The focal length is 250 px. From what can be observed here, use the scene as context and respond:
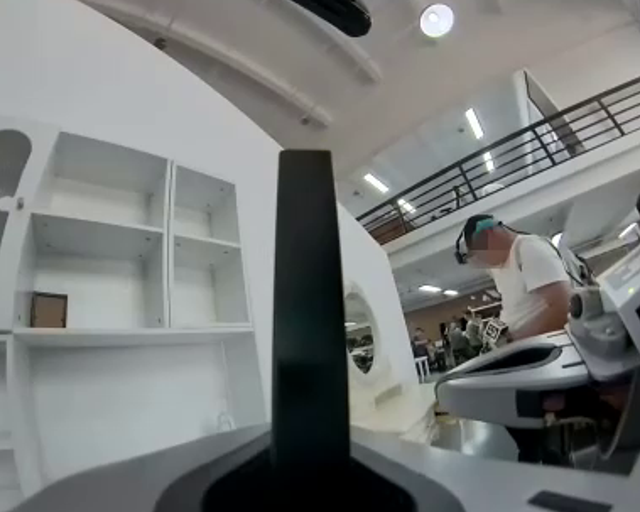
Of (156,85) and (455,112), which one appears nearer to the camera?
(156,85)

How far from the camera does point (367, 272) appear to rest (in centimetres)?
216.0

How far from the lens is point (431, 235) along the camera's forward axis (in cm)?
412.0

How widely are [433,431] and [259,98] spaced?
534.0 cm

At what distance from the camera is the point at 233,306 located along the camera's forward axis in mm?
892

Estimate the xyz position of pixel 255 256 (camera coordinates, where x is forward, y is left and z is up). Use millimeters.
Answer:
(1279, 327, 5)

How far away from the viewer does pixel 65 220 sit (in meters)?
0.503

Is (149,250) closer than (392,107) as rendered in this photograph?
Yes

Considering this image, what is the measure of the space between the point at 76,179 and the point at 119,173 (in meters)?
0.174

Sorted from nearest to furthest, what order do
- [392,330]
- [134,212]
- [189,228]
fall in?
[134,212] → [189,228] → [392,330]

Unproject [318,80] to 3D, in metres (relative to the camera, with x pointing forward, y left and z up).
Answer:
(4.411, -0.019, 3.291)

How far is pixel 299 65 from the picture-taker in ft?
13.439

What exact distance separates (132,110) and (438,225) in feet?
13.628

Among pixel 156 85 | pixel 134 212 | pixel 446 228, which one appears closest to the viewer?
pixel 134 212

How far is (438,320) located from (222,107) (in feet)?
24.159

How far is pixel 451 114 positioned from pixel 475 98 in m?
0.575

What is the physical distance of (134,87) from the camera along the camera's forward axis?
1092mm

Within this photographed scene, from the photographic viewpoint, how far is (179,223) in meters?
1.020

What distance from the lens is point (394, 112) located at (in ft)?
15.698

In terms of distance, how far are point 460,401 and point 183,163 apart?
104.1 centimetres

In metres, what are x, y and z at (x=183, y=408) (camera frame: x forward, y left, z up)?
(0.730, 0.490, -0.537)

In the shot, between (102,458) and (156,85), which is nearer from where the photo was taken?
(102,458)

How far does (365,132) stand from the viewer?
198.52 inches
